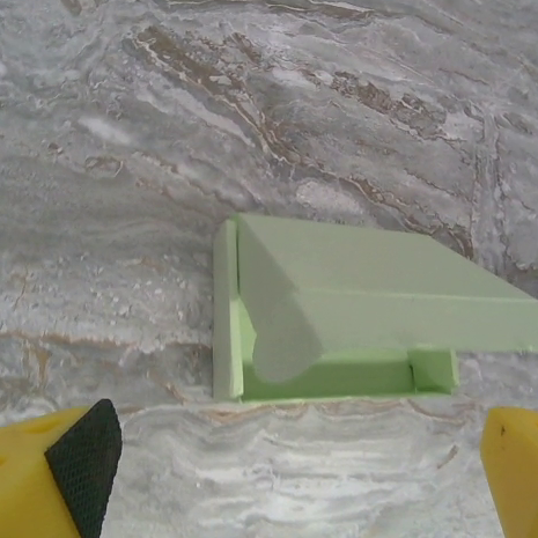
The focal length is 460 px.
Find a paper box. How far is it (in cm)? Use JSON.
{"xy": [377, 301], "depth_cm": 19.0}
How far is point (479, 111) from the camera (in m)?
0.454
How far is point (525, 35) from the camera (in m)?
0.534
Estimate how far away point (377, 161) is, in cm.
37.9
